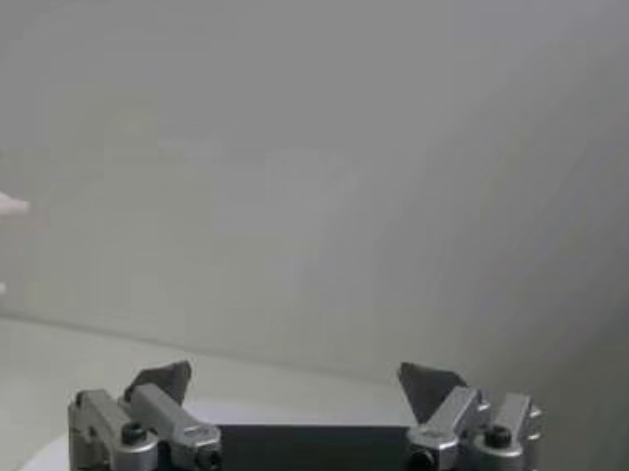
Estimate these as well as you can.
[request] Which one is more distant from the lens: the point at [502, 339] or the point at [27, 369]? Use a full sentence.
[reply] For the point at [502, 339] versus the point at [27, 369], the deeper object is the point at [502, 339].
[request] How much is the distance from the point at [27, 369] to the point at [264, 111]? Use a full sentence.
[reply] The point at [27, 369] and the point at [264, 111] are 15.0 inches apart.
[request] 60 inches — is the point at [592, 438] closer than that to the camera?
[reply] yes
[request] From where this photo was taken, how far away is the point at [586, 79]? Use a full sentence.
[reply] The scene depth at the point at [586, 79] is 26.0 inches.
